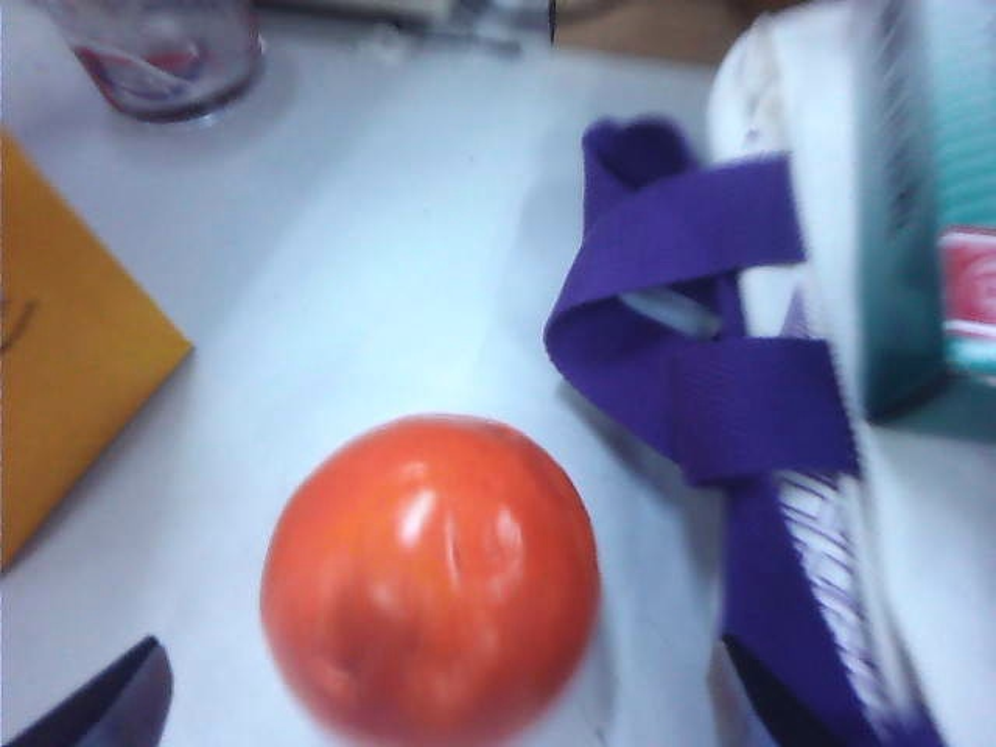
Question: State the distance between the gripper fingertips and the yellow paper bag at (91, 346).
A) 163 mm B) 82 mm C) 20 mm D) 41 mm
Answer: A)

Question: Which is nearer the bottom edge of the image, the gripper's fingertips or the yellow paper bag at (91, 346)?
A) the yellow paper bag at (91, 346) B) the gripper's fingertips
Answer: B)

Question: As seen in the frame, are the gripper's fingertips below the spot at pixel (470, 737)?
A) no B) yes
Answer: A)

